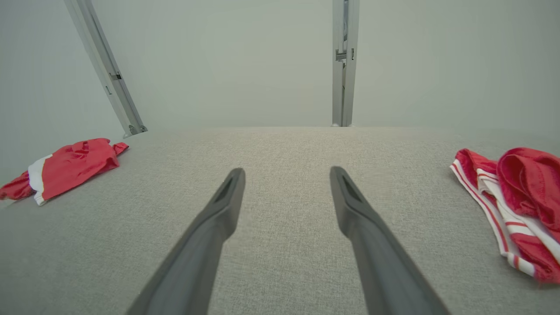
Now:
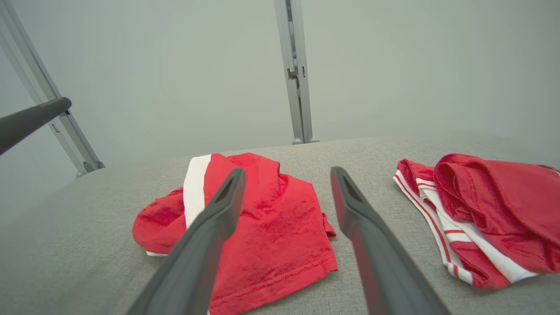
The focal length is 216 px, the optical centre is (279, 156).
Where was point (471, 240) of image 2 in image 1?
[534, 235]
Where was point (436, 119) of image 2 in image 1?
[491, 118]
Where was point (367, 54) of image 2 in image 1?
[425, 40]
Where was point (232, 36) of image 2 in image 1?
[283, 11]
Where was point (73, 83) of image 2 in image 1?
[126, 49]
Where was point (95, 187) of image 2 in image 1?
[147, 145]
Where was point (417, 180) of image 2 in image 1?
[478, 170]
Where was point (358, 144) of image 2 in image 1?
[408, 131]
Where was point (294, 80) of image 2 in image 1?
[341, 62]
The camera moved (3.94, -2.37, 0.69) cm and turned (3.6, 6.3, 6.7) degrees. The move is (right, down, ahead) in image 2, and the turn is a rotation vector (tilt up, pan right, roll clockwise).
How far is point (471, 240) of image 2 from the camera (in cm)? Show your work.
Match in image 1: (534, 235)
Lens distortion: too large to triangulate
Estimated depth: about 20.9 cm
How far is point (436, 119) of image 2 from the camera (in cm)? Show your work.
Match in image 1: (491, 118)
Lens distortion: too large to triangulate
Estimated depth: about 73.7 cm
